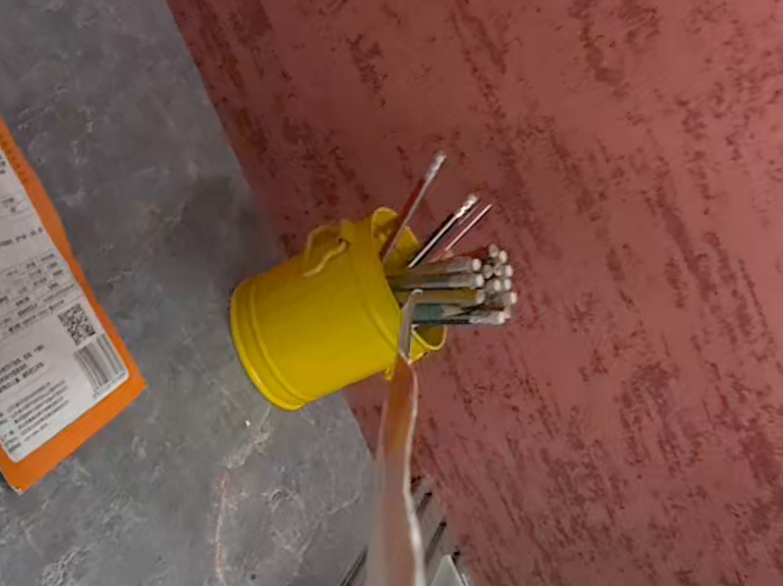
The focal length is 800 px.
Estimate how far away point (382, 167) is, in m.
0.65
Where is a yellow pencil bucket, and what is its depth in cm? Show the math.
Pixel: (314, 313)
Edges: (304, 251), (356, 381)
Size in the image = √((356 - 304)² + (381 - 251)²) = 140 px
Physical size ≈ 8.5 cm
Depth = focal length × physical size / size in the image = 800 × 8.5 / 140 = 48.6 cm
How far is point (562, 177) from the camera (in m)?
0.61
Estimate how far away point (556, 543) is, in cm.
70.5
